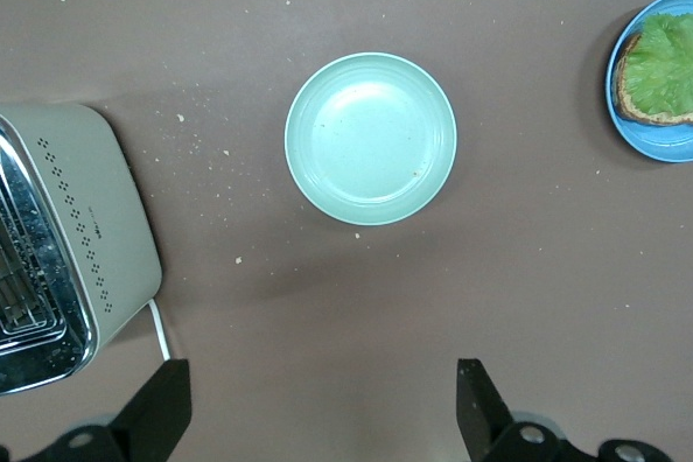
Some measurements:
If the toaster were pushed a little toward the right edge of the frame, would it get farther from the centre? Answer: No.
After giving the photo a quarter turn to the right, is the gripper below or above the toaster? Answer: Below.
